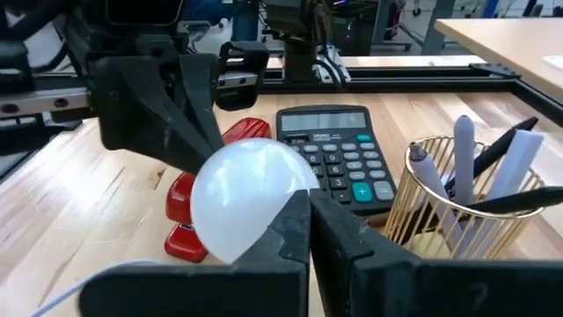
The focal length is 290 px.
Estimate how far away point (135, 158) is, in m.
0.360
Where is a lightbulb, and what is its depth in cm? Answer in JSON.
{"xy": [255, 172], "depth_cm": 11.8}
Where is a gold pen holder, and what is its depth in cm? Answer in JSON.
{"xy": [442, 230], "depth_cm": 18.7}
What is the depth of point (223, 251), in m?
0.115
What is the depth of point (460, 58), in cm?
60.1
